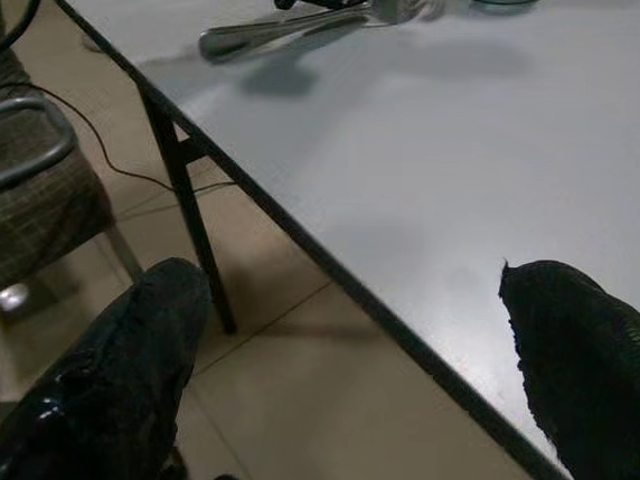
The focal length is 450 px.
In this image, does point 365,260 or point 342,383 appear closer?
point 365,260

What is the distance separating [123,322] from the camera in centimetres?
7.1

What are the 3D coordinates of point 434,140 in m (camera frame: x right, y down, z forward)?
(0.067, -0.058, 0.268)

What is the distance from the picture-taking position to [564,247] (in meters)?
0.211

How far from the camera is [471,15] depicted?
35.6 cm

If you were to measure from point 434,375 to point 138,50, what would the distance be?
0.321 metres

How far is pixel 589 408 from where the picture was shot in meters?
0.069

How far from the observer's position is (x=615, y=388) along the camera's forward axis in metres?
0.064

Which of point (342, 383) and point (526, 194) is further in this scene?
point (342, 383)

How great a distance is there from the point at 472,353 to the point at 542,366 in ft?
0.355

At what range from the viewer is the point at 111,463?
0.062 metres

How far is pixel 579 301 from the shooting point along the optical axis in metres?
0.077

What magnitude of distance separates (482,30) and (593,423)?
0.339 m

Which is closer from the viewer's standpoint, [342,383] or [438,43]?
[438,43]

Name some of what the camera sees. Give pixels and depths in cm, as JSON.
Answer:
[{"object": "table leg", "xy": [186, 206], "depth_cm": 67.3}, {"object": "fork", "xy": [302, 25], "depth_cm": 34.7}]

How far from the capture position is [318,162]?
265mm

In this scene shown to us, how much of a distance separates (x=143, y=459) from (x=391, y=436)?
0.825 meters

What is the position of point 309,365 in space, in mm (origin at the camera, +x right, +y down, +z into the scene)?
(-21, 240, 863)
